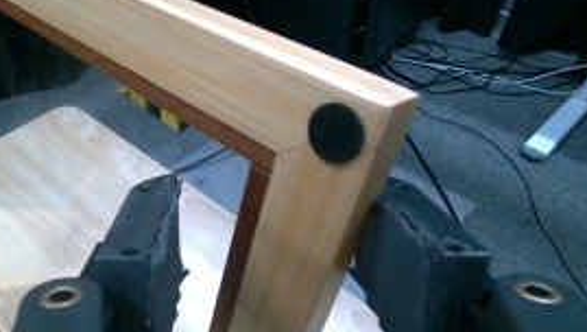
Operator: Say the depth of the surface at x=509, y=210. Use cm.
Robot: About 135.8 centimeters
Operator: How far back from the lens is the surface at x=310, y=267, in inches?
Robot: About 3.4 inches
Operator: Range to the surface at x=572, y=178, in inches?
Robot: About 57.6 inches
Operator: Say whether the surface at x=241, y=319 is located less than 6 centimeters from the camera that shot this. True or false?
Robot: False
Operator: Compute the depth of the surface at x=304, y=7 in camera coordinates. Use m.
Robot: About 1.488 meters
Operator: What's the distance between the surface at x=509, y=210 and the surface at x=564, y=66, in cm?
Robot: About 77.2 centimeters
